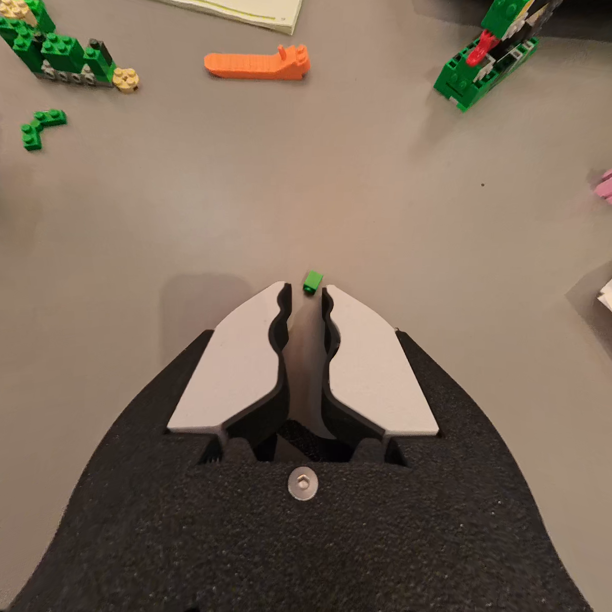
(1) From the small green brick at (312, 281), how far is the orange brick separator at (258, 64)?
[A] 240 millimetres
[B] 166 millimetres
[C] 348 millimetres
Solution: B
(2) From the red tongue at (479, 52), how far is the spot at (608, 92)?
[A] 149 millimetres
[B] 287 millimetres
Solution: A
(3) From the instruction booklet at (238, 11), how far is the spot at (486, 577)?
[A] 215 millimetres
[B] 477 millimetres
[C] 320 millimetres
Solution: C
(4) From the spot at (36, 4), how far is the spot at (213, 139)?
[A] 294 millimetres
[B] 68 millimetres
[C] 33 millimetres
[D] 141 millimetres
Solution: D
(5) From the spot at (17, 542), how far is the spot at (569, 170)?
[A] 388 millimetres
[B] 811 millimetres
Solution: A
